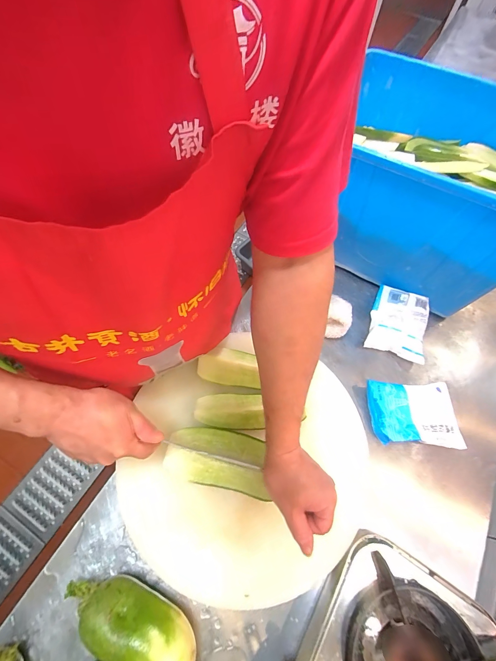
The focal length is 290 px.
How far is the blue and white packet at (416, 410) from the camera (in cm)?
55.7
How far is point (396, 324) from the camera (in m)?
0.609
